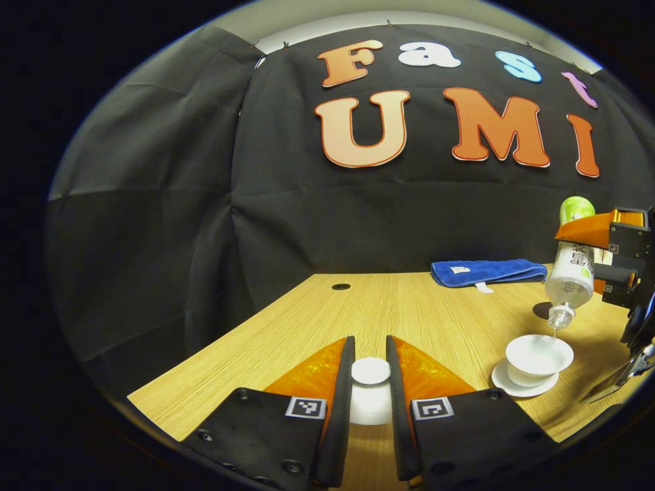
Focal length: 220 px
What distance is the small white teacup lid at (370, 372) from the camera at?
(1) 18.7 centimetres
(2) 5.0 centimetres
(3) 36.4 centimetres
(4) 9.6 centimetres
4
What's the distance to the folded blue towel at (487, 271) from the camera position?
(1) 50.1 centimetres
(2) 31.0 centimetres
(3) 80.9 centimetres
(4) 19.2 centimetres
1
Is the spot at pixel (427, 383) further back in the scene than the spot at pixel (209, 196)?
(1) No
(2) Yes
1
